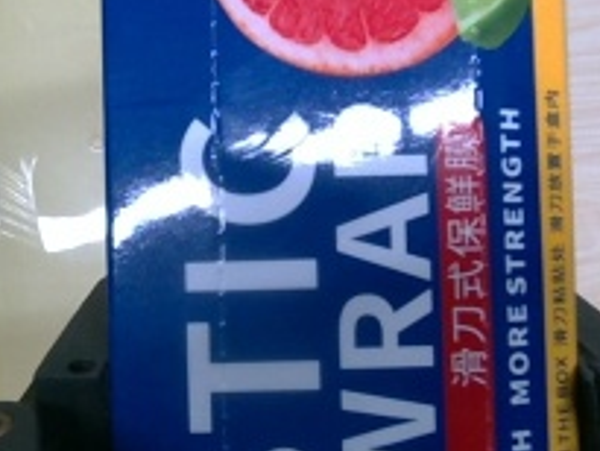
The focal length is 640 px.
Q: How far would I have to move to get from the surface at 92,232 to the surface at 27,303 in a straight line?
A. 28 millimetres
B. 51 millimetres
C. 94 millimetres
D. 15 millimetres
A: B
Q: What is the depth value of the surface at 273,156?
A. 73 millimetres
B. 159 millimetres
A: A
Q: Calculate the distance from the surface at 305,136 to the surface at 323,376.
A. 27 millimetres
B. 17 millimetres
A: A
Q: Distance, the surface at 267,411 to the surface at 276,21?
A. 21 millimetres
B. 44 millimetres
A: B
